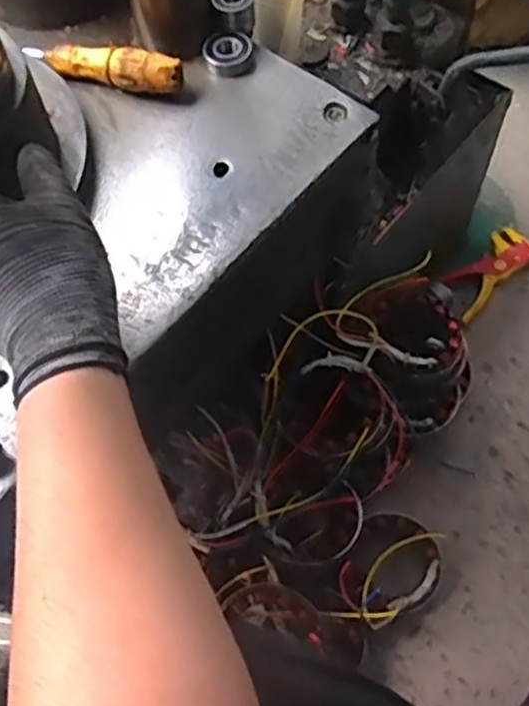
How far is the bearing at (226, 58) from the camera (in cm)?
57.3
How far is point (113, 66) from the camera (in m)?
0.55
